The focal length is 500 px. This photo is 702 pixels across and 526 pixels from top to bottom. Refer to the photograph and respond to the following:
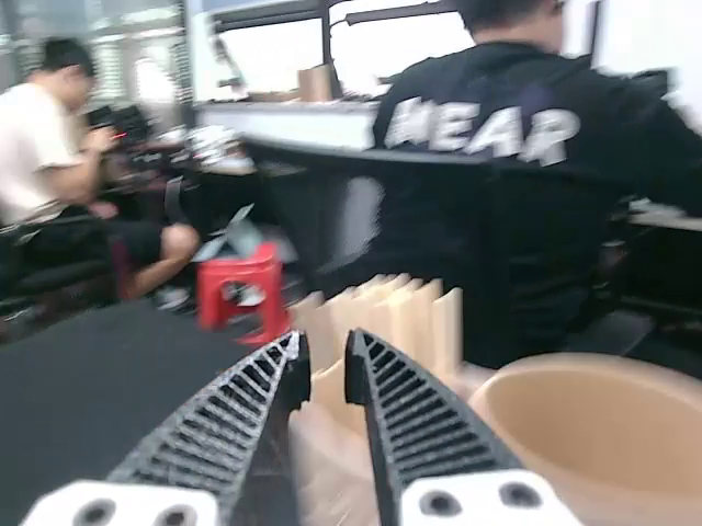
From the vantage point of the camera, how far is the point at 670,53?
1353mm

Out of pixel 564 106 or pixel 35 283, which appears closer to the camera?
pixel 564 106

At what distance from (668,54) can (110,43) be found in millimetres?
2692

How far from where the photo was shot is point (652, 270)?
3.387 feet

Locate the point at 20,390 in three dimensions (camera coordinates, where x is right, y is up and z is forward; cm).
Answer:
(-28.5, -11.8, 43.9)

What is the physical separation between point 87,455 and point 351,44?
190.1 centimetres

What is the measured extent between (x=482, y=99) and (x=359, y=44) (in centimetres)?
141.7

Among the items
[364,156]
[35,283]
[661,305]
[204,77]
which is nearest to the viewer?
[364,156]

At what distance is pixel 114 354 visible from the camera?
492 mm

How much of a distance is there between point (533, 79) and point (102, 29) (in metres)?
2.858

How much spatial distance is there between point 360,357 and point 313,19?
2.178 metres

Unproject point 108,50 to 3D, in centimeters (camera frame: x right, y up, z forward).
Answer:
(-132.0, 114.8, 279.2)

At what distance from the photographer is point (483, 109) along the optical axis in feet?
2.279

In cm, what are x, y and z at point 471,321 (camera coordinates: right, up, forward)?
(18.5, -9.6, 72.8)

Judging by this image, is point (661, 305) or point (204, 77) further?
point (204, 77)

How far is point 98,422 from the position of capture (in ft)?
1.316

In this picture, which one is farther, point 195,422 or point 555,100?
point 555,100

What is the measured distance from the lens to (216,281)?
1.431 meters

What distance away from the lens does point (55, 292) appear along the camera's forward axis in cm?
141.6

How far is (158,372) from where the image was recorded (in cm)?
46.5

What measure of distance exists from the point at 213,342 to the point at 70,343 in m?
0.144

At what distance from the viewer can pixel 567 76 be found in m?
0.650

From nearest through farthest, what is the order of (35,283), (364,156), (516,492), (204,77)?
1. (516,492)
2. (364,156)
3. (35,283)
4. (204,77)
